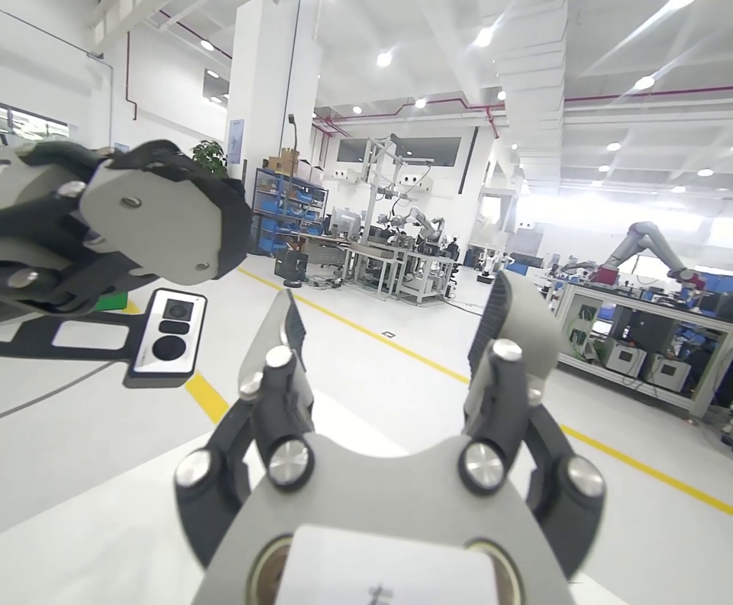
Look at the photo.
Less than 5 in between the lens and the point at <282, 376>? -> Yes
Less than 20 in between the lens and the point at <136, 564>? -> Yes
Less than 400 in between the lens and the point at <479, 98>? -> Yes
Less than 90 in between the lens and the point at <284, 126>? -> No
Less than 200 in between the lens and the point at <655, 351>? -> Yes
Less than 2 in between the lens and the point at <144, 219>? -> No
